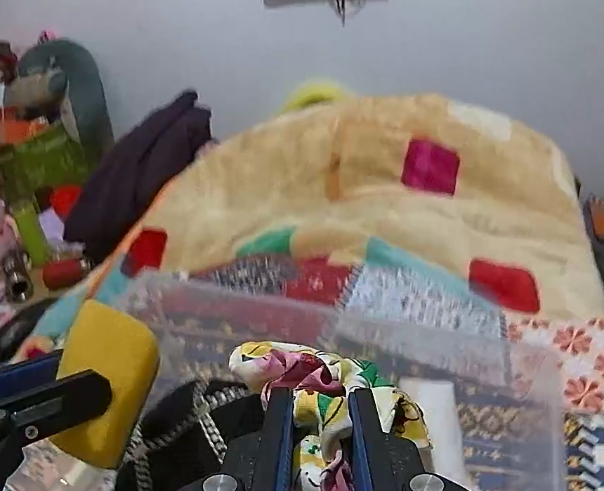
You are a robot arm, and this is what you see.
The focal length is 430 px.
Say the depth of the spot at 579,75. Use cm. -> Roughly 115.5 centimetres.
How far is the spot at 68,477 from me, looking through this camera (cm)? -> Roughly 21.4 centimetres from the viewpoint.
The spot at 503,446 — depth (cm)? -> About 22.2 centimetres from the camera.
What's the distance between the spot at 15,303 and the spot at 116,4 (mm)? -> It comes to 1249 millimetres.
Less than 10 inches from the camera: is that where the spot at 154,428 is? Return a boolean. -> True
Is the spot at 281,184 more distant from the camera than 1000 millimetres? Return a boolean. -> False
